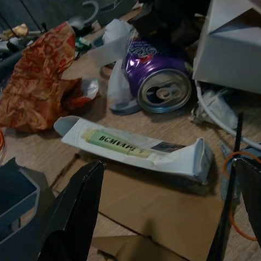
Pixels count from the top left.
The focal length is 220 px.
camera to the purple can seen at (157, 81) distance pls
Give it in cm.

20.4 cm

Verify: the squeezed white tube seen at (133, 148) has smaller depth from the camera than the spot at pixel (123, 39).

Yes

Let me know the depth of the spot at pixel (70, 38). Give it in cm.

26.9 cm

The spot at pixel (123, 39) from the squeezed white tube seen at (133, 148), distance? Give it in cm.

17.2 cm

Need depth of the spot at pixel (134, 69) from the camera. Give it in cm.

21.5 cm

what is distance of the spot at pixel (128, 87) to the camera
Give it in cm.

23.3 cm

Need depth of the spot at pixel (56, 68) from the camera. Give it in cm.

26.2 cm

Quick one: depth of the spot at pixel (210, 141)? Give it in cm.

18.2 cm

